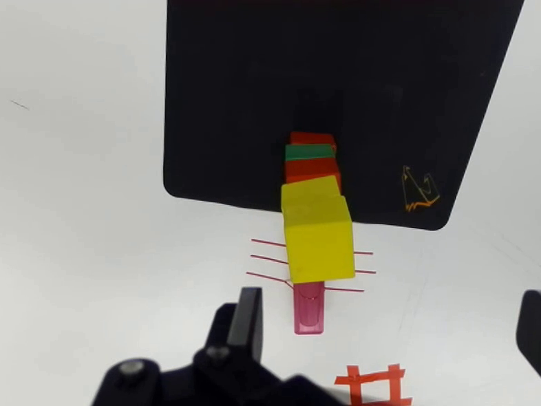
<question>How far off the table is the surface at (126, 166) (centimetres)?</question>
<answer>~0.0 centimeters</answer>
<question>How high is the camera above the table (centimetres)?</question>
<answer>~58.0 centimeters</answer>
